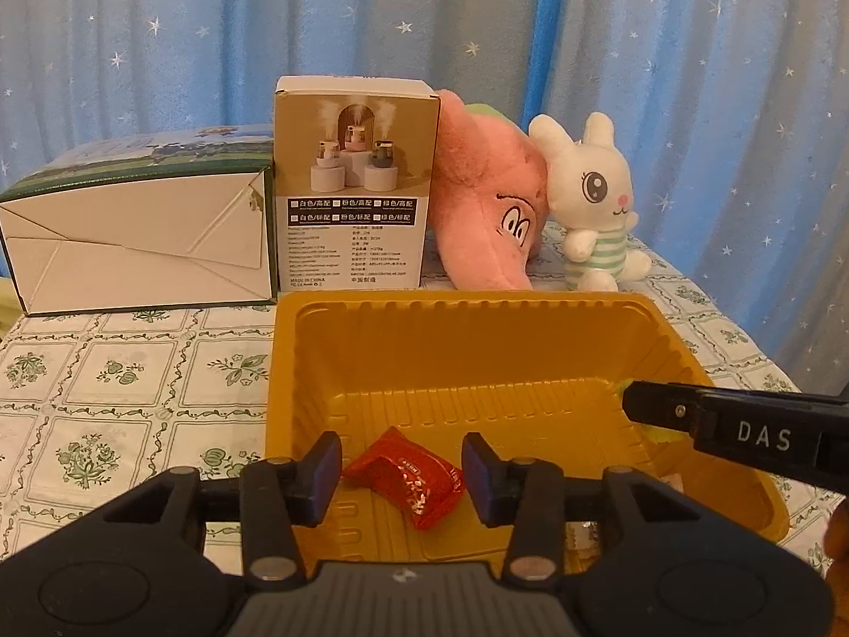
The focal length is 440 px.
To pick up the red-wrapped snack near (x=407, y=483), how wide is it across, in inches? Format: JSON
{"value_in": 1.3}
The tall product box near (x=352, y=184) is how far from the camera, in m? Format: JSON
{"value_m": 0.352}
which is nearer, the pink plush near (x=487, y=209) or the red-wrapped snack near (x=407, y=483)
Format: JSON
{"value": "red-wrapped snack"}
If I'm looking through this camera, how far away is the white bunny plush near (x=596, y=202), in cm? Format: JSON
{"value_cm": 37.3}
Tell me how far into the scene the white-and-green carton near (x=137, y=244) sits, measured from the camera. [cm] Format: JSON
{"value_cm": 31.8}
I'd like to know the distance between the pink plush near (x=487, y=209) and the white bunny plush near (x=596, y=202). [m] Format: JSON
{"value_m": 0.105}
